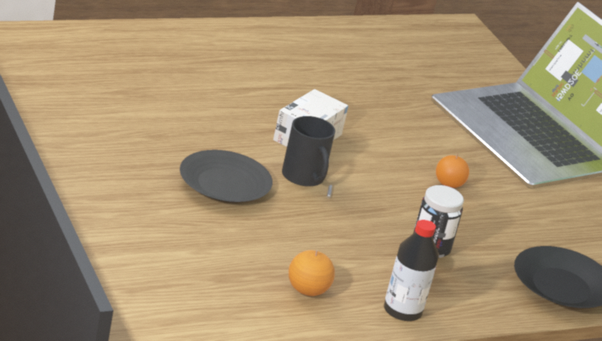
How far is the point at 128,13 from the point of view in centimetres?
530.9

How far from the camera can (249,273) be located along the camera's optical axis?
112.14 inches

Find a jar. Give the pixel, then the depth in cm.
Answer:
(442, 214), 294.1 cm

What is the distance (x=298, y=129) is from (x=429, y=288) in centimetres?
46.7

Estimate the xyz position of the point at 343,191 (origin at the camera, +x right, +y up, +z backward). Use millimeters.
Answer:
(76, -38, -3121)

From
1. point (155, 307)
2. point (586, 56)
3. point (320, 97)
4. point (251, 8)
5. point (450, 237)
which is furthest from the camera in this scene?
point (251, 8)

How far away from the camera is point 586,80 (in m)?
3.478

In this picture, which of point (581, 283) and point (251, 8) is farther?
point (251, 8)

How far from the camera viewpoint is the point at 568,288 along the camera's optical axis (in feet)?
9.799

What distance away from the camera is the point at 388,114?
3.394 meters

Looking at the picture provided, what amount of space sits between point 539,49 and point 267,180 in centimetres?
274.4

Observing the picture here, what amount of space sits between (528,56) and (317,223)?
106.55 inches

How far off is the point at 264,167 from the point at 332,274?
1.179 feet

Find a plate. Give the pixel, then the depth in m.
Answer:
[561,275], 3.014 m

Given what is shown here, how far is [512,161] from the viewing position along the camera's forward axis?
10.844ft

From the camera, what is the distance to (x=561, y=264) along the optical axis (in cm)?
303.8

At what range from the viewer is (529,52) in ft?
18.412

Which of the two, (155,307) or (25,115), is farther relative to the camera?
(25,115)

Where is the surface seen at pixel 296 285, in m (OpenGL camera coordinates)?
(-0.007, -0.187, -2.802)
